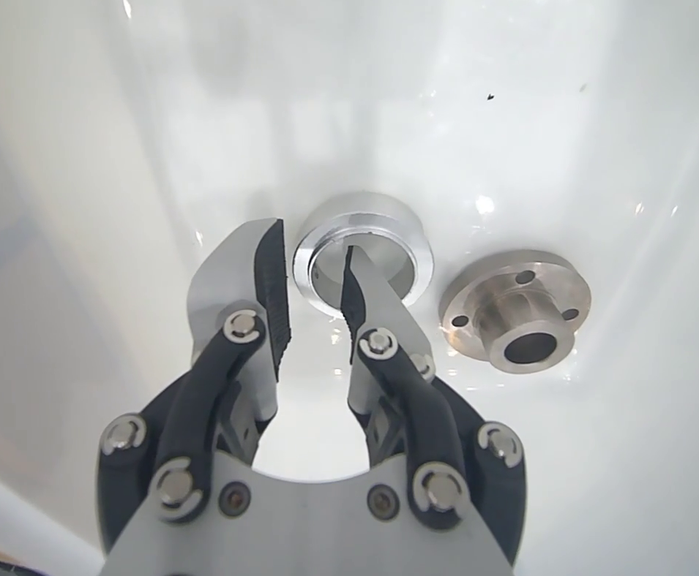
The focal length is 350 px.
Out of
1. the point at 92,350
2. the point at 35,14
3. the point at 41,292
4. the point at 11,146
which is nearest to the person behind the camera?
the point at 35,14

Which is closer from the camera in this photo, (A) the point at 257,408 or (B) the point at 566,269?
(A) the point at 257,408

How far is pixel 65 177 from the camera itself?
0.11 m

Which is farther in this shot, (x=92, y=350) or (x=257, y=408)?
(x=92, y=350)

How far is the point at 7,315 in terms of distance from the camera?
0.371ft

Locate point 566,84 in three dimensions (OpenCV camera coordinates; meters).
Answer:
(0.063, -0.058, 0.099)

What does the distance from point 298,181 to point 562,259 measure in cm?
10.2

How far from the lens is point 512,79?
9.8 centimetres

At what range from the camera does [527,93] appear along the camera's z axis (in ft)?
0.33

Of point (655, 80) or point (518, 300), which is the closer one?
point (655, 80)

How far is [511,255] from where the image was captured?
0.446 feet

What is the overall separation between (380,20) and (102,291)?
0.15 m

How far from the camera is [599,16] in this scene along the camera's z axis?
88mm

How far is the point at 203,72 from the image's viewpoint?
0.09 m

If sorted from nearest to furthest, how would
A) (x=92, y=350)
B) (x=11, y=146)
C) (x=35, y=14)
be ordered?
(x=35, y=14) → (x=11, y=146) → (x=92, y=350)

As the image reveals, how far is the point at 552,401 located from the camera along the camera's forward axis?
0.668ft

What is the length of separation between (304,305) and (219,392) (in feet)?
0.26

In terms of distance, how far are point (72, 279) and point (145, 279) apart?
1.43 inches

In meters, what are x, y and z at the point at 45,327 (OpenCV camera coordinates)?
(-0.127, 0.017, 0.131)

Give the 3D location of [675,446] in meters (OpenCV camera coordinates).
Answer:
(0.218, 0.106, 0.247)

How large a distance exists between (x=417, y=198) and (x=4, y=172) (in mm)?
151

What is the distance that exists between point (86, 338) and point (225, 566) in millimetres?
150

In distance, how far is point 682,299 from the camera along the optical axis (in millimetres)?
155
